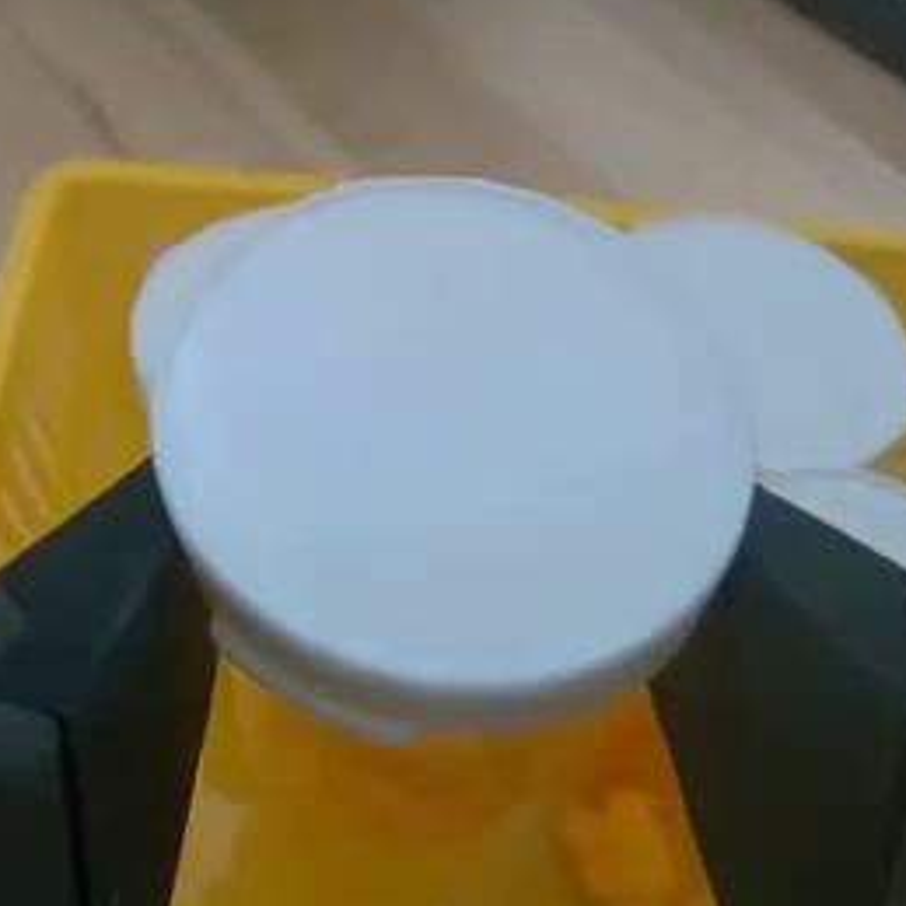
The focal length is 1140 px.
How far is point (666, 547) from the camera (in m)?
0.079
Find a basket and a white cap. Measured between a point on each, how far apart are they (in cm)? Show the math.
Basket: at (47, 439), depth ≈ 16.2 cm
White cap: at (449, 435), depth ≈ 8.4 cm
Gap across the image ≈ 4.9 cm
Depth gap = 16.2 - 8.4 = 7.8 cm
Straight-line distance = √(gap across the image² + depth gap²) = √(4.9² + 7.8²) = 9.2 cm
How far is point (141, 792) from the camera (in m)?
0.074
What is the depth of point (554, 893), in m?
0.166
